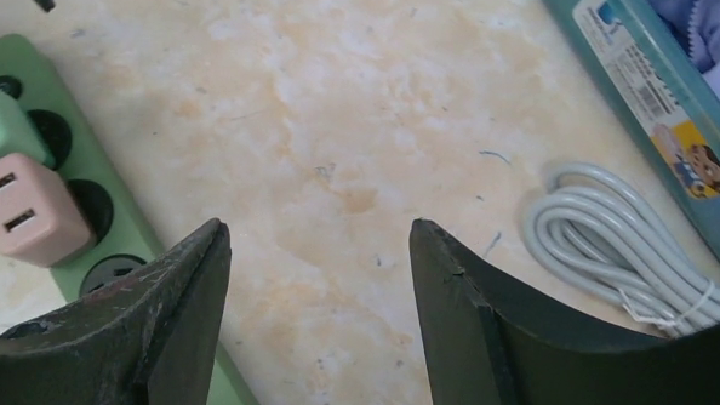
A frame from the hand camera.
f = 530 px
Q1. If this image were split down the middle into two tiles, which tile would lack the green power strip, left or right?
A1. right

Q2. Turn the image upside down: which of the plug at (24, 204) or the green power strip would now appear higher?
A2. the plug

